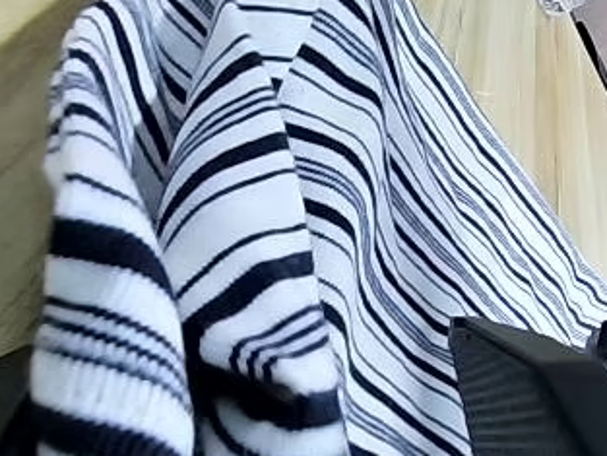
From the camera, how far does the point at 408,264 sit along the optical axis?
17.9cm

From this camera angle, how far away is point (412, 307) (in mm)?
169

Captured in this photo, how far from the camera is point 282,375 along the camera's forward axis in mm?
65

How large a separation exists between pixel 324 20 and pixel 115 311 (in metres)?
0.115

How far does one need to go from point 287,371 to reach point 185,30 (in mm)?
95

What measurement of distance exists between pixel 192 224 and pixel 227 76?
3.3 cm

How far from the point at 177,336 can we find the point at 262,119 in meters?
0.043

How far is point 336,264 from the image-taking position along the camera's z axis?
0.141 meters

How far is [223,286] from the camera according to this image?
0.248ft

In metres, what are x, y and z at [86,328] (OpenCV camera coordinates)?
(-0.023, 0.011, 0.062)

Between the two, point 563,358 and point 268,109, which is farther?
point 268,109

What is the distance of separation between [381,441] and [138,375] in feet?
0.295

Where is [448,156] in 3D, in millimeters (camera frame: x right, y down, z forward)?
(58, -28, 240)

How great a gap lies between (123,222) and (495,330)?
0.168 feet

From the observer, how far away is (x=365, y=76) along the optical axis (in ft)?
0.549

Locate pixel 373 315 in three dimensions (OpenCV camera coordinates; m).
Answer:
(0.018, 0.023, 0.151)

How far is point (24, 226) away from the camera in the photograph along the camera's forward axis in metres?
0.096

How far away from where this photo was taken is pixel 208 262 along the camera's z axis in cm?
7.9

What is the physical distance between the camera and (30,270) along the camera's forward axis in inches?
3.70
